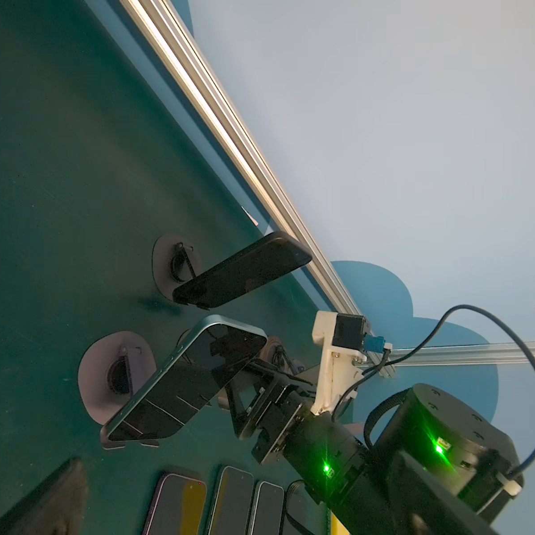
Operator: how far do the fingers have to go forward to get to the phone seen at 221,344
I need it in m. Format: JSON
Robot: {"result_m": 0.118}
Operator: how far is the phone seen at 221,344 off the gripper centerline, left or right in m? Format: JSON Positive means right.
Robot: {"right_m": -0.009}
